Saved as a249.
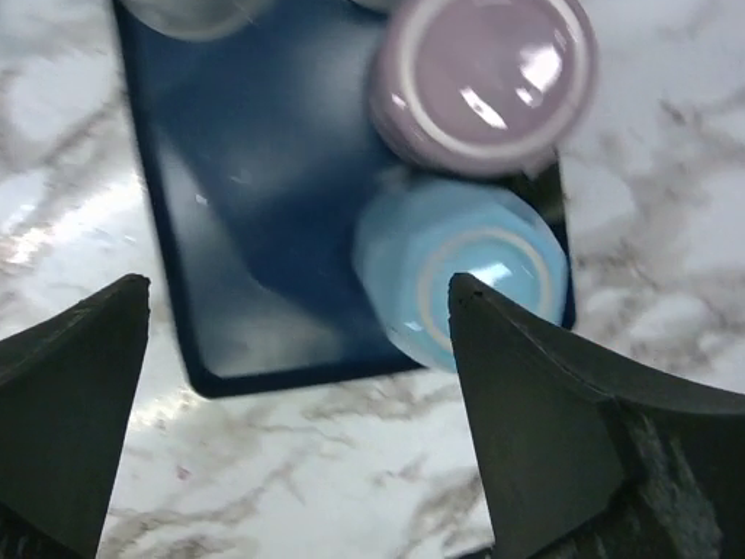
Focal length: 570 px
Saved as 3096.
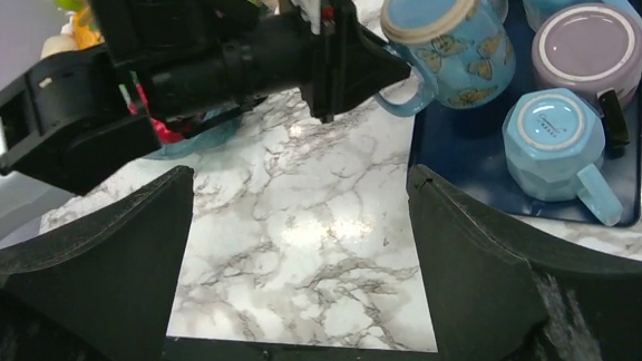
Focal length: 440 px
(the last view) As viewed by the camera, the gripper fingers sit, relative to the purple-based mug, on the left.
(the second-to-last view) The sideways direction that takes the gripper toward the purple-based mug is right.
